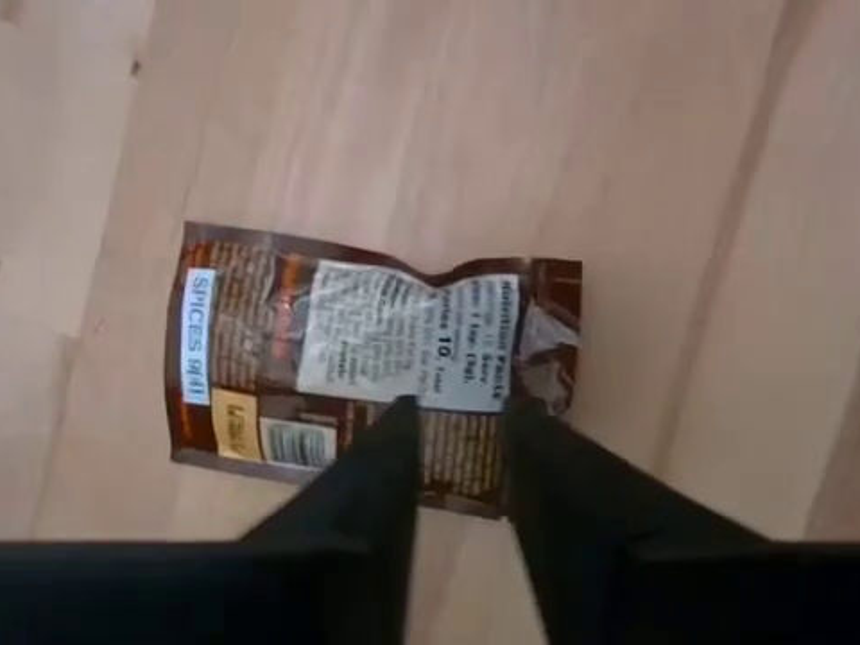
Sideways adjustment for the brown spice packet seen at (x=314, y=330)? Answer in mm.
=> Approximately 35mm to the left.
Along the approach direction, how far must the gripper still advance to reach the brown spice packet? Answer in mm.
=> Roughly 61mm.
